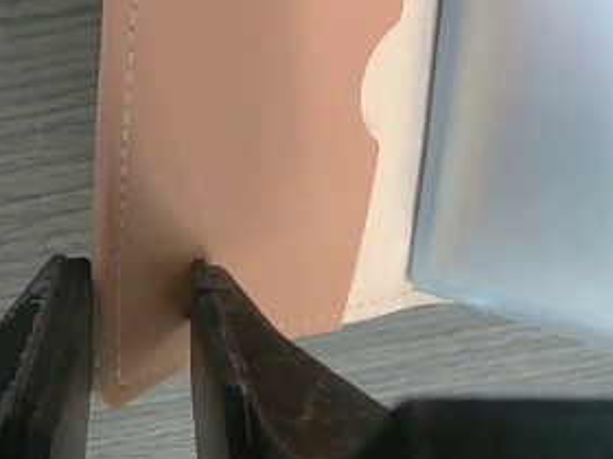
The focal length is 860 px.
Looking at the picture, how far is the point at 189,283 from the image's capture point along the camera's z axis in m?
0.146

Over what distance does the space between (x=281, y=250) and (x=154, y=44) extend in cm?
4.9

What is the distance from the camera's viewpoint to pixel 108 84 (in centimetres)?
12.2

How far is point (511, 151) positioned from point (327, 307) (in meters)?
0.045

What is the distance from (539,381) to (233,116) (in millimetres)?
108

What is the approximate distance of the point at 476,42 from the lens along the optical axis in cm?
16.2

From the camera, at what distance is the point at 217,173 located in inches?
5.59

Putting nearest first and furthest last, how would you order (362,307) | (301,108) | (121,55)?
(121,55), (301,108), (362,307)

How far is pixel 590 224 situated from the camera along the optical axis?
0.532ft

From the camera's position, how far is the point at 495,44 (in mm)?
160

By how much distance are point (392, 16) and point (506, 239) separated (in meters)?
0.047

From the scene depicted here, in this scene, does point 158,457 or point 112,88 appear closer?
point 112,88

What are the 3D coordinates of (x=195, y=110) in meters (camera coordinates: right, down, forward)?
(-0.017, -0.019, 0.134)

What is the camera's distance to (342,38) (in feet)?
0.491

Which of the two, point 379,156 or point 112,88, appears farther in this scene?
point 379,156

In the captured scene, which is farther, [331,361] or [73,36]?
[331,361]

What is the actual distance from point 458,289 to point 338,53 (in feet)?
0.184

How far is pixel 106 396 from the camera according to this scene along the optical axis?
142 mm

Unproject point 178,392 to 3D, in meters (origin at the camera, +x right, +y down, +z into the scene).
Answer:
(-0.029, 0.036, 0.192)

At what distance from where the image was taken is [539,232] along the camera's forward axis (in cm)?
16.7

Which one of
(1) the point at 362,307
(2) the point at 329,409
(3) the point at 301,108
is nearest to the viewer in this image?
(2) the point at 329,409

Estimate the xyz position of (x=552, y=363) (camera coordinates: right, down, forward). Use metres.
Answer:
(0.054, 0.030, 0.208)

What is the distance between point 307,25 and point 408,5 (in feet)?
0.078
